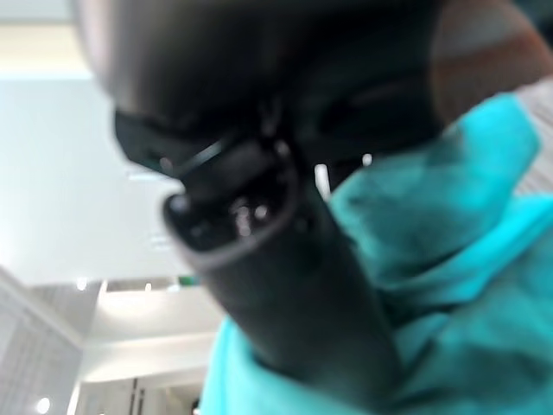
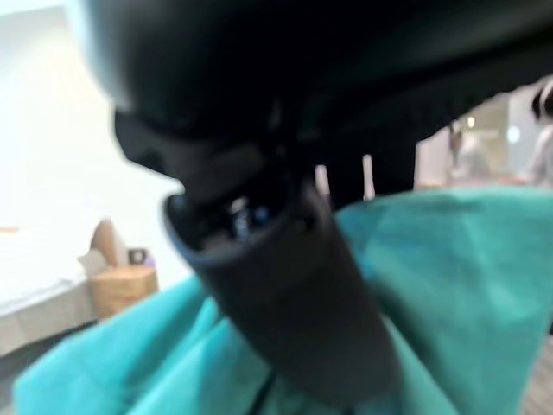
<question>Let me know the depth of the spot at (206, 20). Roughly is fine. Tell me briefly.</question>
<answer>4 centimetres, roughly.</answer>
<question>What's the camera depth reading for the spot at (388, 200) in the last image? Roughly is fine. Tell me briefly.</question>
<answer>Approximately 10 centimetres.</answer>
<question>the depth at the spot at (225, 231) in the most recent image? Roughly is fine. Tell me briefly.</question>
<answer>Around 6 centimetres.</answer>
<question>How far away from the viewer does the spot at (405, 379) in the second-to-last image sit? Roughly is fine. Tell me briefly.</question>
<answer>Looks like 8 centimetres.</answer>
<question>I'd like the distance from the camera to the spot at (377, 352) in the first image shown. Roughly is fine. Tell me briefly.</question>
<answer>7 centimetres.</answer>
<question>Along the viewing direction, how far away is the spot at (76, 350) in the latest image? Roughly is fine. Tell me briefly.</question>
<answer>About 8 centimetres.</answer>
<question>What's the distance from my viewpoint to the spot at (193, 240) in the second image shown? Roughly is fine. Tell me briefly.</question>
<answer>6 centimetres.</answer>
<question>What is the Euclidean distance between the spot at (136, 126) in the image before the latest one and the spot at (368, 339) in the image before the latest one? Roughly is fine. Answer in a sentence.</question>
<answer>The distance is about 8 centimetres.</answer>
